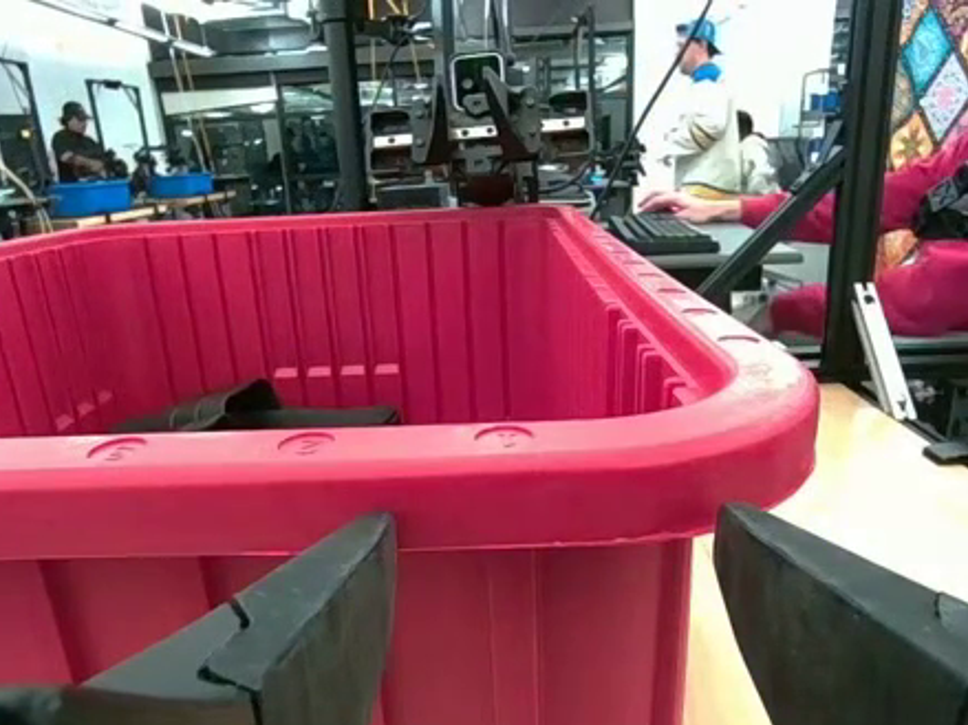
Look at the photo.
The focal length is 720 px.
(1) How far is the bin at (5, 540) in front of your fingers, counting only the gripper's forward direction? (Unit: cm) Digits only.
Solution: 0.8
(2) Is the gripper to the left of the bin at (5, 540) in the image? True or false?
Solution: false
